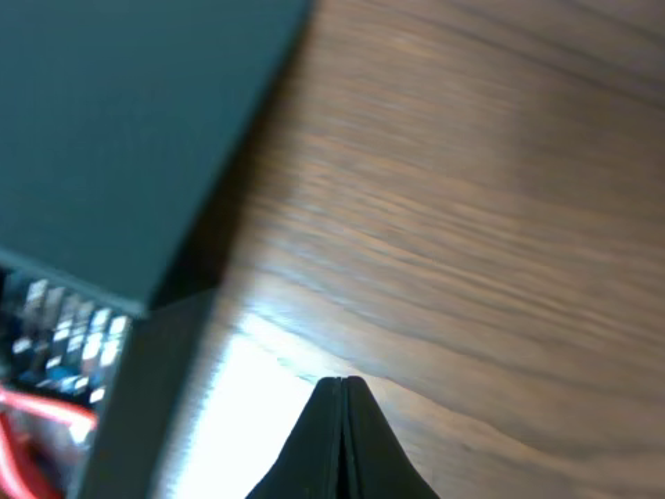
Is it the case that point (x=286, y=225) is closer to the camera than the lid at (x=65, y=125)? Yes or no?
No
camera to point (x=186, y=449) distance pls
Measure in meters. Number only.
0.255
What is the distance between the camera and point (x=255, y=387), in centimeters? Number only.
24.7
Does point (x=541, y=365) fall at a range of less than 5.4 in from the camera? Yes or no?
No
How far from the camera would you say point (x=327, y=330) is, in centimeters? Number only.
23.9
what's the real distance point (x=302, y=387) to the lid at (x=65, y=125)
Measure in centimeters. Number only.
16.8
